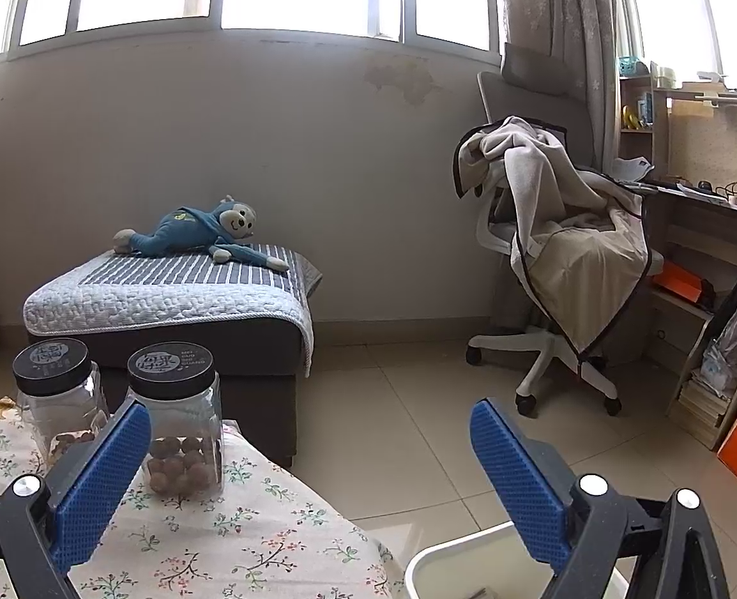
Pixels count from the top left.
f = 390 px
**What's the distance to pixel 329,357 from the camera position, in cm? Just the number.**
130.2

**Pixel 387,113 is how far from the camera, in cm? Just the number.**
119.0

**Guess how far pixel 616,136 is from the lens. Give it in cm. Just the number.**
137.7

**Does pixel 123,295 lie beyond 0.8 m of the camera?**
No.

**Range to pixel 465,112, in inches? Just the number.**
49.6

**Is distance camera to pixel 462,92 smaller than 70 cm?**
No.

